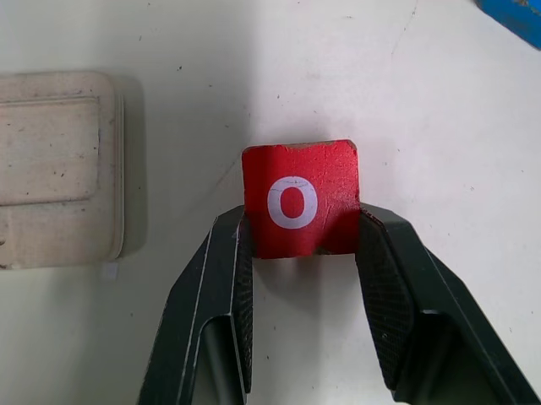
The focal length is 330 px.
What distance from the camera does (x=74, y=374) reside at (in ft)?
0.321

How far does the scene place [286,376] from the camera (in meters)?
0.098

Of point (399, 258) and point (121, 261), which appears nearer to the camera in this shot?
point (399, 258)

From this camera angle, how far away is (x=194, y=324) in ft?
0.192

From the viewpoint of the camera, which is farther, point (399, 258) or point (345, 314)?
point (345, 314)

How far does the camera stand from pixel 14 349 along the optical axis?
9.8 centimetres

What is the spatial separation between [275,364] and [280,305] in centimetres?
1.7

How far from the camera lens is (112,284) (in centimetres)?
10.2

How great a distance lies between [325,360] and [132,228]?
0.234ft

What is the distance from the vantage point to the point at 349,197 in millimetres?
89

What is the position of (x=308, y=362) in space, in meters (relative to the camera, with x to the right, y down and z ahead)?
(0.012, 0.048, 0.099)

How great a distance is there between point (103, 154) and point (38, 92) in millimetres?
31

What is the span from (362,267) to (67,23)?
0.421ft

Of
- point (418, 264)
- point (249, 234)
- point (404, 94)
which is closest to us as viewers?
point (418, 264)

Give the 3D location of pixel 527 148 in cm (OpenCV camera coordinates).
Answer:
(9.0, -1.9, 11.4)

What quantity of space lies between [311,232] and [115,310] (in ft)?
0.209

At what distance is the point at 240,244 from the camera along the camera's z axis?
7.7 cm

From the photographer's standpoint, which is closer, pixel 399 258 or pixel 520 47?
pixel 399 258

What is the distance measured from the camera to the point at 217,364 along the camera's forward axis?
0.062 metres

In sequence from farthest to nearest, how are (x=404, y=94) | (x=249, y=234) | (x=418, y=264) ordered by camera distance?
1. (x=404, y=94)
2. (x=249, y=234)
3. (x=418, y=264)

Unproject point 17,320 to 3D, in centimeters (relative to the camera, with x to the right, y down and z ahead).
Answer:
(-7.5, 3.6, 9.9)

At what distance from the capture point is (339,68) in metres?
0.117

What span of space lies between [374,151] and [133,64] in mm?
87
